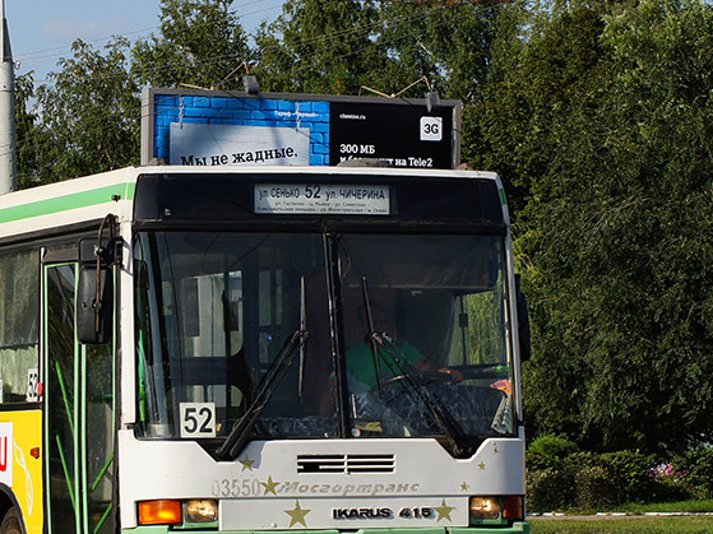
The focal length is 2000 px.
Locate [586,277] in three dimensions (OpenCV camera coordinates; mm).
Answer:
(4013, 177, 35377)

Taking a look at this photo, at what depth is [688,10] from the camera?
35.3 meters

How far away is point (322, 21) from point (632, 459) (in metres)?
38.5

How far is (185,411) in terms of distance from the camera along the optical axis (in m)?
10.8

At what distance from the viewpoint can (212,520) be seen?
10.7m

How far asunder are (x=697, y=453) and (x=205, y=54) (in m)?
35.1

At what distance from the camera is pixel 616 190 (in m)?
35.2

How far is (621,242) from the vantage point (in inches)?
1349

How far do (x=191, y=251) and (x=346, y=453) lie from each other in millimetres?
1410

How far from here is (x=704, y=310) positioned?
108 feet

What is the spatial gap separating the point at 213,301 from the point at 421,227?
54.0 inches

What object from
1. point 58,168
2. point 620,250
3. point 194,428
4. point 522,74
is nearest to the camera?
point 194,428

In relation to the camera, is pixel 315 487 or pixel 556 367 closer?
pixel 315 487

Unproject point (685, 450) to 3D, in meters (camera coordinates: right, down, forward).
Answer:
(6.91, 3.86, 42.69)

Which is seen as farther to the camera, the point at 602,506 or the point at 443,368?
the point at 602,506

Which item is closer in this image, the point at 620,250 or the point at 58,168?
the point at 620,250

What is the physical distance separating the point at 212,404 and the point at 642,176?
2449cm

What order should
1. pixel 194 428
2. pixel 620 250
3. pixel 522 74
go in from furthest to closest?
pixel 522 74, pixel 620 250, pixel 194 428

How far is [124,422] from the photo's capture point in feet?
35.7

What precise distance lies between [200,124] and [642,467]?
26.2m

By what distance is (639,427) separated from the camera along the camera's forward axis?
37.3 m

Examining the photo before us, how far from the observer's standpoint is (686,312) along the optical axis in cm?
3332

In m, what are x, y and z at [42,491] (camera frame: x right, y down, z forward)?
(-1.86, 1.33, 11.77)
